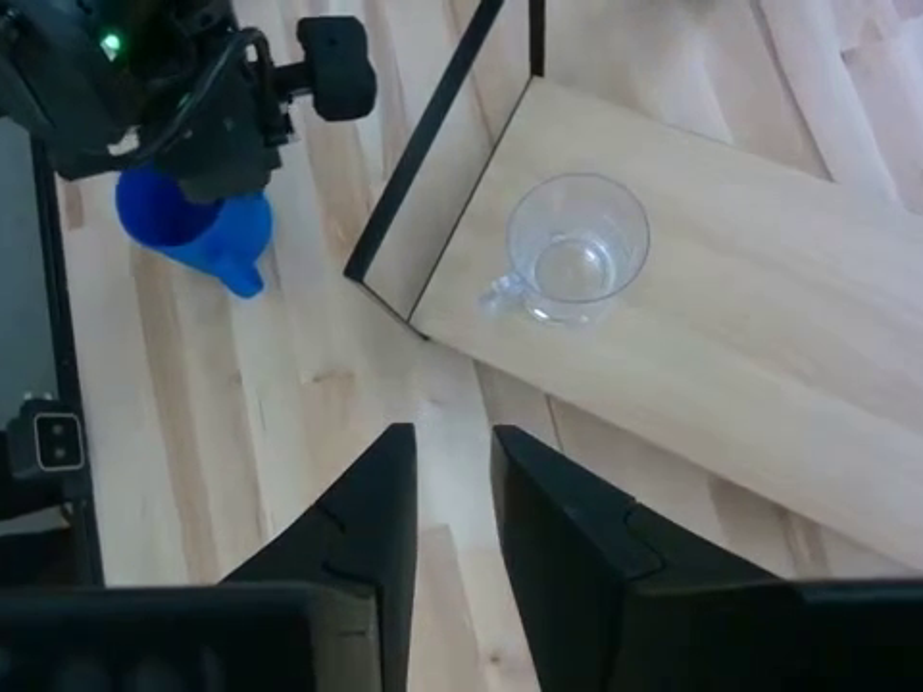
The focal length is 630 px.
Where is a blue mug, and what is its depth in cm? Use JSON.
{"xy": [212, 237], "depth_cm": 41.3}
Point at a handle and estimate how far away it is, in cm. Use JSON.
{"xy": [502, 296], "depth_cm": 41.7}
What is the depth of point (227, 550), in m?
0.466
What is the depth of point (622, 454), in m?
0.427
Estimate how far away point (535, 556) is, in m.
0.085
